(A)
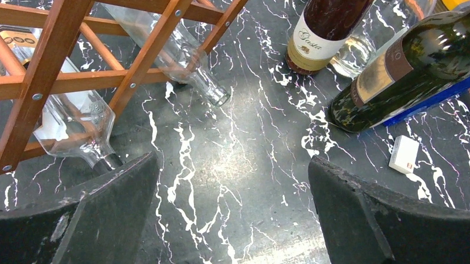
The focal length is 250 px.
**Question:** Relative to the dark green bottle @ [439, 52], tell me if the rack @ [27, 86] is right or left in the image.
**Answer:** left

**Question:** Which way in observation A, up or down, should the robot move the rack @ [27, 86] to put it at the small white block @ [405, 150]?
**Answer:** down

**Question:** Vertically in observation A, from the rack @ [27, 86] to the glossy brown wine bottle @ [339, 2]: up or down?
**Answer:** up

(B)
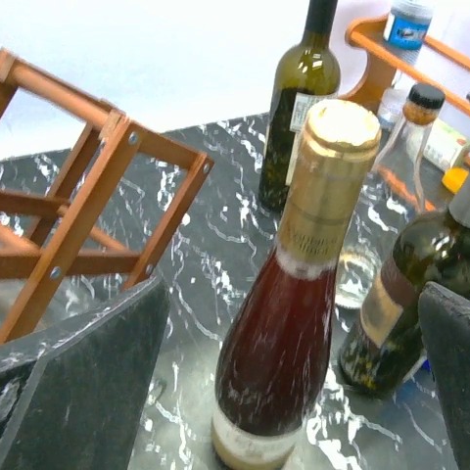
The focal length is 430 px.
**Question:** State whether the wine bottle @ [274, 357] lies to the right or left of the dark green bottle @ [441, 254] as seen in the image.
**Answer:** left

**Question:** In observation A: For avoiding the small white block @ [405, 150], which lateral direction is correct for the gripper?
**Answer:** left

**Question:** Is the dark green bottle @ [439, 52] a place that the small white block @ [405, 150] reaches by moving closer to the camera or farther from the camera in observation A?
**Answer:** closer

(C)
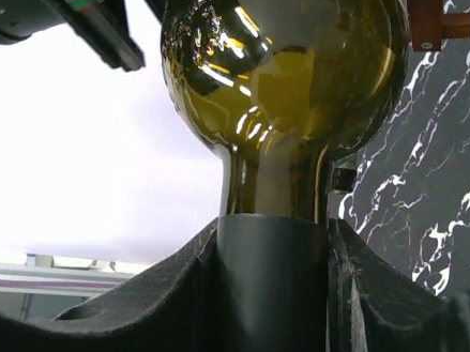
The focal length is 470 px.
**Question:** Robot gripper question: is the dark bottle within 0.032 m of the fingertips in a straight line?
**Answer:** no

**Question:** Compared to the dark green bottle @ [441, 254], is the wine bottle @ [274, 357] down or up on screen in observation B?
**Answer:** down

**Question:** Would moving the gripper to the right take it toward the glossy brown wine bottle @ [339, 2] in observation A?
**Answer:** yes

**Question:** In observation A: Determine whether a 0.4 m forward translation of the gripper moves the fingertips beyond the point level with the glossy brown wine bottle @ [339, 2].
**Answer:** yes

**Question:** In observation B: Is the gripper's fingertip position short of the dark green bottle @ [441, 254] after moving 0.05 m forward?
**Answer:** yes

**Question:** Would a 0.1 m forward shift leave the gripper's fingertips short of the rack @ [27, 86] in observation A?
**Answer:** no

